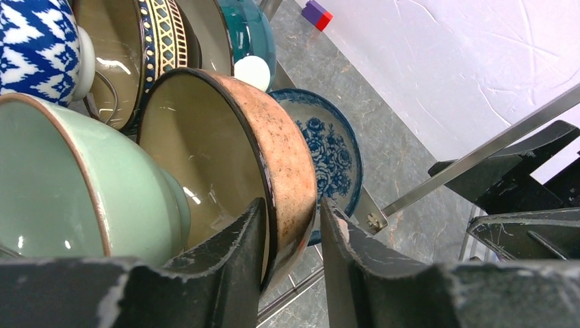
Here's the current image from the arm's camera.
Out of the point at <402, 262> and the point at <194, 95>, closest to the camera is the point at <402, 262>.
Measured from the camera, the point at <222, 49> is 0.210 meters away.
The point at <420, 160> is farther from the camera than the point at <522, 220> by 0.386 meters.
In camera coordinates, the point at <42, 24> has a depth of 0.131 meters.
